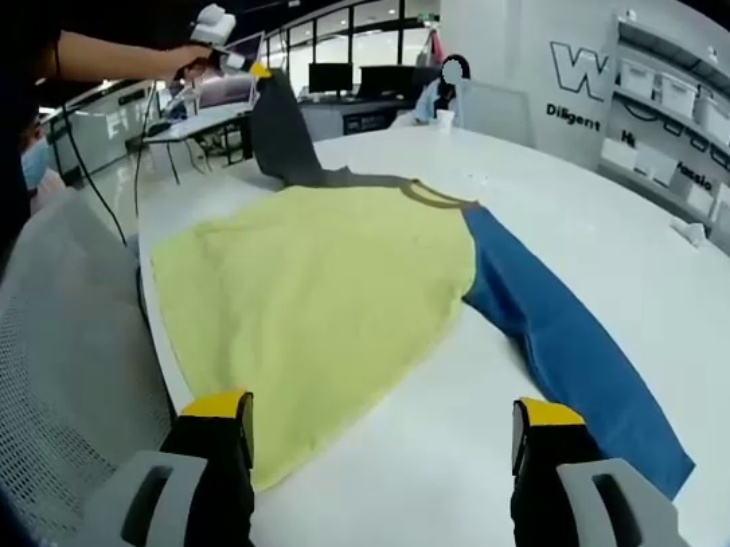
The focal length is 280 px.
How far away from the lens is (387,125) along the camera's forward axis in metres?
2.302

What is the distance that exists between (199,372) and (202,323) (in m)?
0.055

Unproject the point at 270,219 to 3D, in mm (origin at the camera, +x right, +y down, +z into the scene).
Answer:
(-130, -74, 373)

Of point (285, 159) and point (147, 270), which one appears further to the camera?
point (285, 159)

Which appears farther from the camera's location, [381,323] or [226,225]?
[226,225]

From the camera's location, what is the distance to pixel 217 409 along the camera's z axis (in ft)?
0.290

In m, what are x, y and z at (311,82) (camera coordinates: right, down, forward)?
(-0.573, -1.955, 2.413)

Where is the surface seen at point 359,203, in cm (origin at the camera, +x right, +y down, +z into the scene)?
(-0.8, -10.3, 41.0)

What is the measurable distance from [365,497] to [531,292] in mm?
240

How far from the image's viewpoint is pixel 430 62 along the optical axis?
207.4 centimetres

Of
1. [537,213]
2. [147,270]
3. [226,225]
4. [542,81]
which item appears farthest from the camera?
[542,81]

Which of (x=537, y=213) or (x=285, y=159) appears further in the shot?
(x=285, y=159)

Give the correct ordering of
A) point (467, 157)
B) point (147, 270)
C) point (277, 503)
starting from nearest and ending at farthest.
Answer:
point (277, 503) → point (147, 270) → point (467, 157)

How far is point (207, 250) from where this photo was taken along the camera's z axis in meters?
0.320

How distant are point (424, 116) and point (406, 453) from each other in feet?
7.175

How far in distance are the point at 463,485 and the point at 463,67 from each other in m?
2.303

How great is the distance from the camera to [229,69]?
35.7 cm

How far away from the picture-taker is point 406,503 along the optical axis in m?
0.122

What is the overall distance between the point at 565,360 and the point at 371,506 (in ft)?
0.610

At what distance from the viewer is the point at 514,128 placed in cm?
111.7

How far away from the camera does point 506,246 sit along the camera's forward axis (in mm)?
320

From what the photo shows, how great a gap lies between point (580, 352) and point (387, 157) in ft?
1.858

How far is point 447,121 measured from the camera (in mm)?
934
